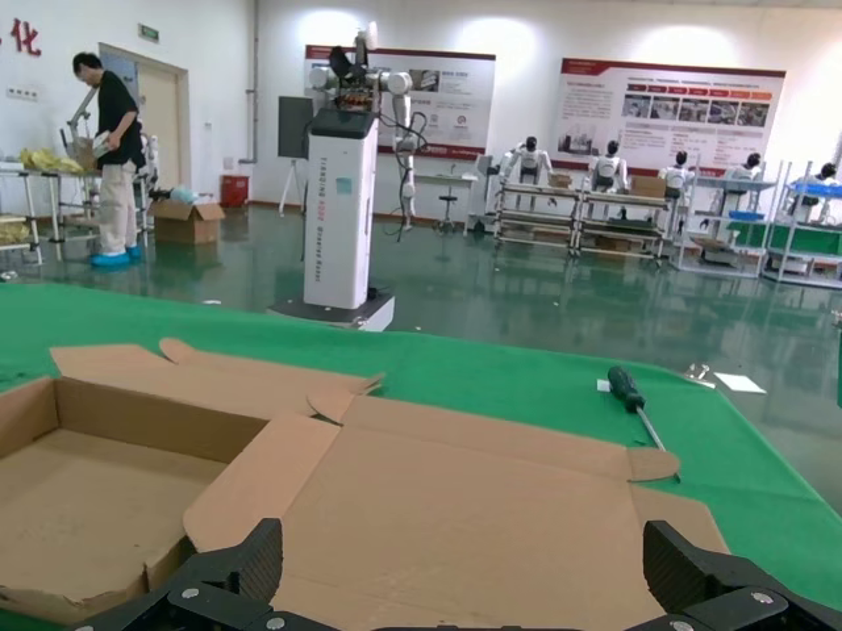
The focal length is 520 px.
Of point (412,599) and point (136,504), point (136,504) is lower.
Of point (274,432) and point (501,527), point (274,432) is higher.
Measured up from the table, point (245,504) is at 5.4 centimetres.
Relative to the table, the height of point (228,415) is 4.4 centimetres.
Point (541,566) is 3.7 centimetres above the table.
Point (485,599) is 3.8 centimetres above the table.
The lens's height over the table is 27.8 centimetres.
